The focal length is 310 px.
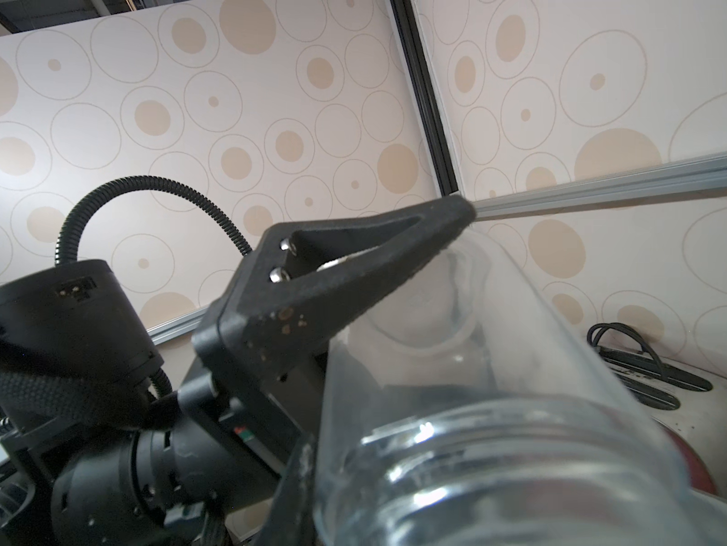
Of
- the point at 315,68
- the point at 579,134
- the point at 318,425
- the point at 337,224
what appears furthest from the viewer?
the point at 315,68

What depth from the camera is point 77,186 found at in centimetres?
50.1

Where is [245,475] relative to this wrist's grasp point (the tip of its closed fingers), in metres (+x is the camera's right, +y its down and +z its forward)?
(-0.040, 0.022, 0.019)

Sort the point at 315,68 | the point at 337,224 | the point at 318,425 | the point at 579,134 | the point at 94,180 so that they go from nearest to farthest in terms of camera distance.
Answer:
the point at 318,425
the point at 337,224
the point at 579,134
the point at 94,180
the point at 315,68

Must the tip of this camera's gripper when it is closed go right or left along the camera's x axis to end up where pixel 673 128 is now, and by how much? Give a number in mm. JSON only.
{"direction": "right", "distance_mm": 365}

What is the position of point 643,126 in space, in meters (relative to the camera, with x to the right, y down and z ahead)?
(0.346, -0.170, 0.403)

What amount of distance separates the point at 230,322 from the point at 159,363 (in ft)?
0.304

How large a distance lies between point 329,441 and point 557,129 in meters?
0.572

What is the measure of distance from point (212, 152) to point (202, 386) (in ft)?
1.957

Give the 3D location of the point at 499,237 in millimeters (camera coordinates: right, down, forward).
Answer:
(292, -73, 684)

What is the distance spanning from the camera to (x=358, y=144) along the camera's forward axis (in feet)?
2.222

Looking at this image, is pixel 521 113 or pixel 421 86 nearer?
pixel 521 113

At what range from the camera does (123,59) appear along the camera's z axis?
0.510 meters

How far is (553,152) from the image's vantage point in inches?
20.16

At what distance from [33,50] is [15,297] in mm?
661

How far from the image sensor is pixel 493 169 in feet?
2.071

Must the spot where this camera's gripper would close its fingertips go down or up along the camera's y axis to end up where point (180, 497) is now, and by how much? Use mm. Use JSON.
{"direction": "down", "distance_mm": 36}

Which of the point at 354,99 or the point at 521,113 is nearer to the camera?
the point at 521,113

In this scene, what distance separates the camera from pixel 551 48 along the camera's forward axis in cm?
45.8

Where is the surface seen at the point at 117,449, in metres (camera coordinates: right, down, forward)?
(-0.104, 0.070, 0.122)

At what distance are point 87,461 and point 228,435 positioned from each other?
81 mm

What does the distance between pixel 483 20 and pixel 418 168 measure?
274 millimetres

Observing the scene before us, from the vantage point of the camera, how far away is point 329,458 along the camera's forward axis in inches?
2.97

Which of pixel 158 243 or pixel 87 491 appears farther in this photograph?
pixel 158 243

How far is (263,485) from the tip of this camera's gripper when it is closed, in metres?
0.044

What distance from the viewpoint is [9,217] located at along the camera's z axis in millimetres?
471

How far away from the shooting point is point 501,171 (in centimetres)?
61.4
